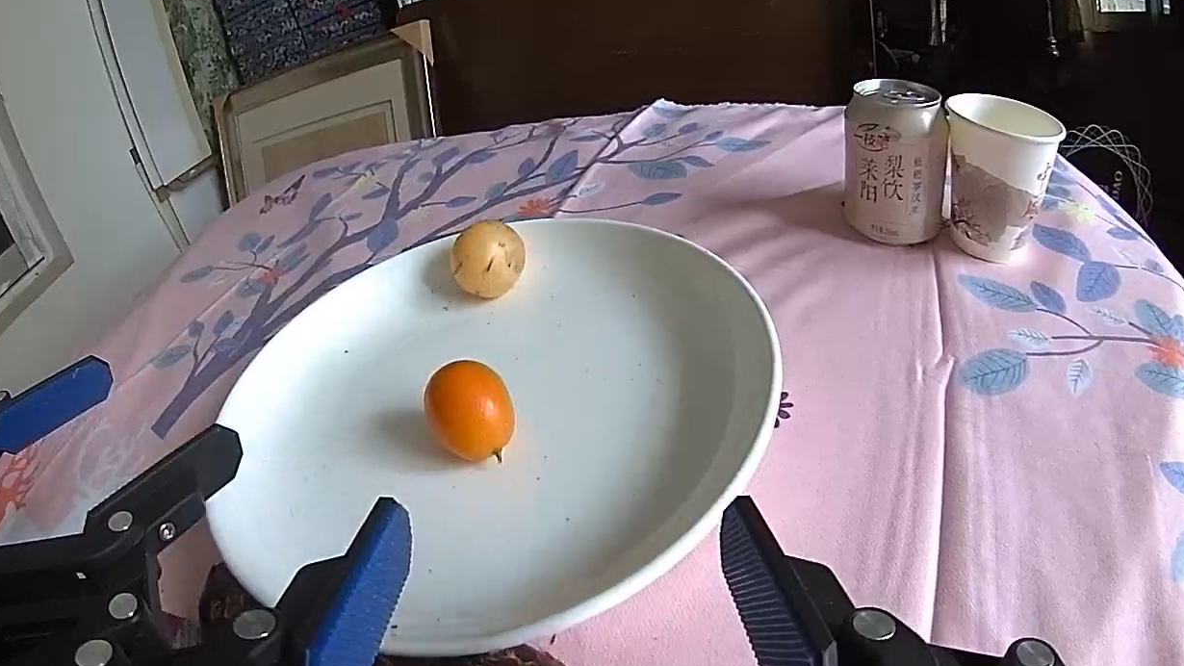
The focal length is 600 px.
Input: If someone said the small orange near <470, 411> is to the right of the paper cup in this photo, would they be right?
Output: no
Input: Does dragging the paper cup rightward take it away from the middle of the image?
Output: yes
